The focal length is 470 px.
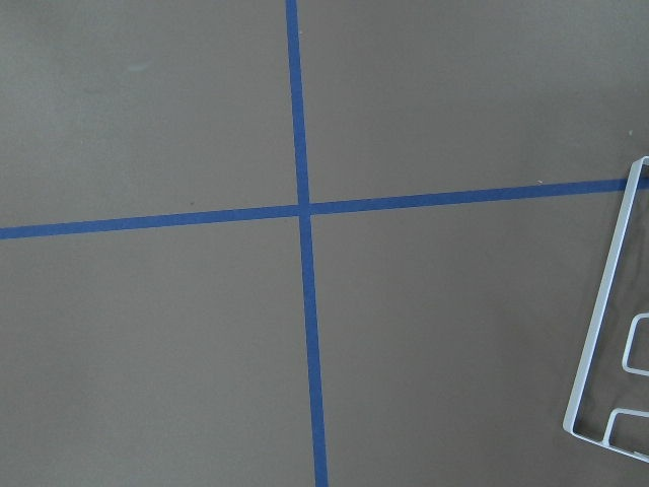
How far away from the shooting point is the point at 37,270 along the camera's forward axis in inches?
16.25

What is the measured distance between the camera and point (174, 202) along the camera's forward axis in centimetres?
41.0

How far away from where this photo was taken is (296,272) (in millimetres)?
398

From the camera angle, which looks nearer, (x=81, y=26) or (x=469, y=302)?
(x=469, y=302)

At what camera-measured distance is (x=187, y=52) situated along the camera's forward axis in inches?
16.69

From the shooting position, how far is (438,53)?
409 millimetres

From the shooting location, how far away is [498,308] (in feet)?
1.26

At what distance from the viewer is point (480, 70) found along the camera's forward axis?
405mm

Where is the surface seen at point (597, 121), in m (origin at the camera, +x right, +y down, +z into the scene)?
(0.229, -0.104, 0.394)

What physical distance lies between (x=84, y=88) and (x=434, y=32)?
12.49 inches

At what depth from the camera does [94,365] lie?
0.40 metres

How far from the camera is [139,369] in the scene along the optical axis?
399 mm

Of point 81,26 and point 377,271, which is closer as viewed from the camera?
point 377,271

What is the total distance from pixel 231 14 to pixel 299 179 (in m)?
0.17

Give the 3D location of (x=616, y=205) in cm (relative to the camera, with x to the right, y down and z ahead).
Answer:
(23.9, -3.3, 38.5)

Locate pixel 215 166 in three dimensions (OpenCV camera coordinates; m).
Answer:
(-0.095, -0.069, 0.411)

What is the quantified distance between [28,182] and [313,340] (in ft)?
0.96

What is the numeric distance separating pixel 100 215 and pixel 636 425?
472 mm

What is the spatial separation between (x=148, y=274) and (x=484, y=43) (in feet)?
1.16

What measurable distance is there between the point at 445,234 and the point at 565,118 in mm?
141

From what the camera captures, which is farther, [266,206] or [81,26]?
[81,26]
